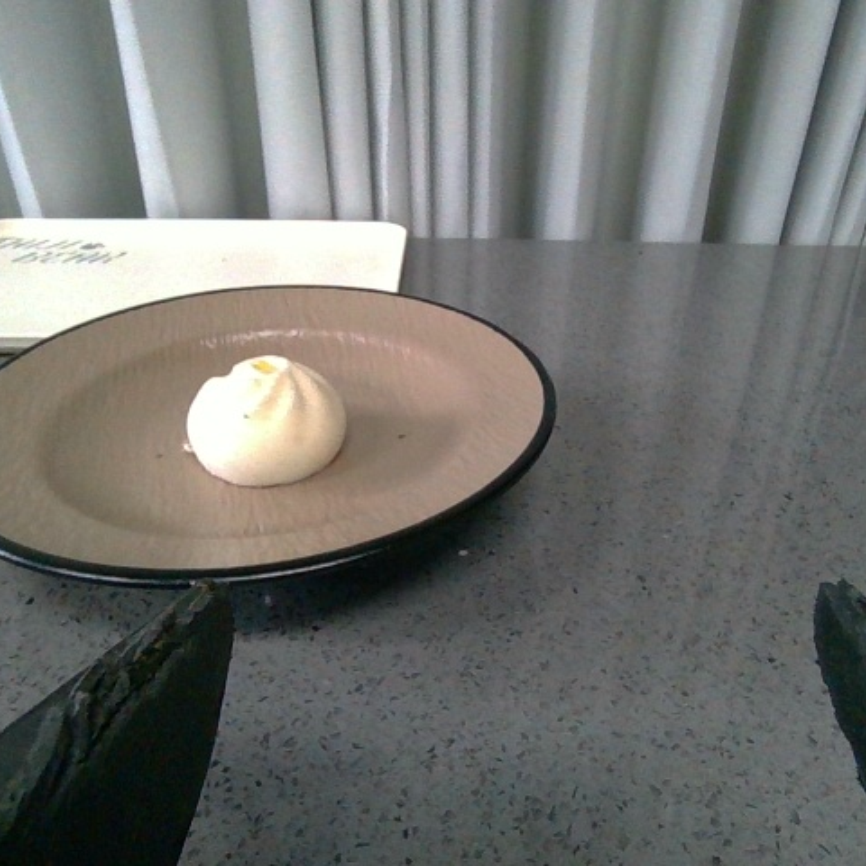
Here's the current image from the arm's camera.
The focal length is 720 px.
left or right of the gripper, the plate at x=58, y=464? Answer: left
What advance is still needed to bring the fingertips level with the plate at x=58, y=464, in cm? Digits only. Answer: 14.3
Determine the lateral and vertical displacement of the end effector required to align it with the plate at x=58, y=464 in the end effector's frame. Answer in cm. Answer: left 15.0, down 6.7
